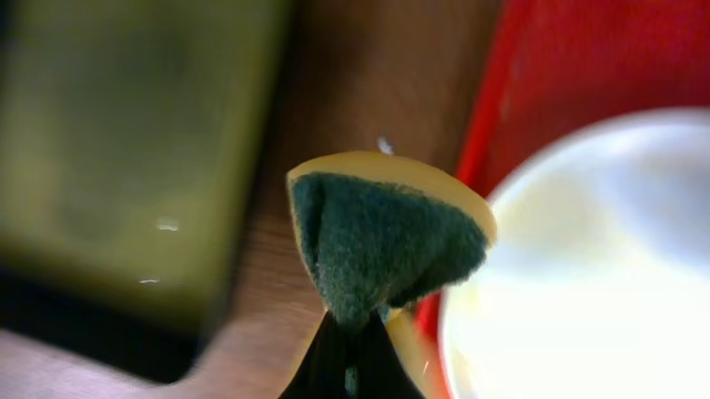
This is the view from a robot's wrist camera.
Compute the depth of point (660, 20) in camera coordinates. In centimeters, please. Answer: About 16.9 cm.
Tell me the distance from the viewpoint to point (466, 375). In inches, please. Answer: About 7.1 in.
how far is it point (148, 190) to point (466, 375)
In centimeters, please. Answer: About 20.0 cm.
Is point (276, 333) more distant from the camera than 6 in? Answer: Yes.
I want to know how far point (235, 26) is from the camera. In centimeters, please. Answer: About 19.6 cm.
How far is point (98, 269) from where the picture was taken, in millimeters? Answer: About 211 mm.
